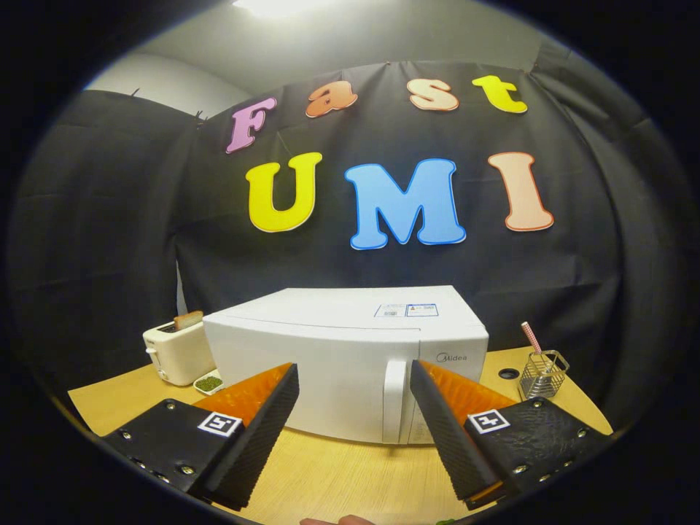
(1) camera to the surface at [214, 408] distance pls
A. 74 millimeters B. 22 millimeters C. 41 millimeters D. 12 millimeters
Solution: A. 74 millimeters
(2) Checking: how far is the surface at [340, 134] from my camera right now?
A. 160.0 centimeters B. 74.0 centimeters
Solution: B. 74.0 centimeters
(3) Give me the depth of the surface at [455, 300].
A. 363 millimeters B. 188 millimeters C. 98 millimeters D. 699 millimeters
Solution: A. 363 millimeters
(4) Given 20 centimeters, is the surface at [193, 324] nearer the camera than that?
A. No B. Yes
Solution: A. No
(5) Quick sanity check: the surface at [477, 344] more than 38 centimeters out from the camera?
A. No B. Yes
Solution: A. No
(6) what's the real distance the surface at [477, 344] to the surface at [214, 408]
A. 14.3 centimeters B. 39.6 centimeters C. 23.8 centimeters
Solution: C. 23.8 centimeters
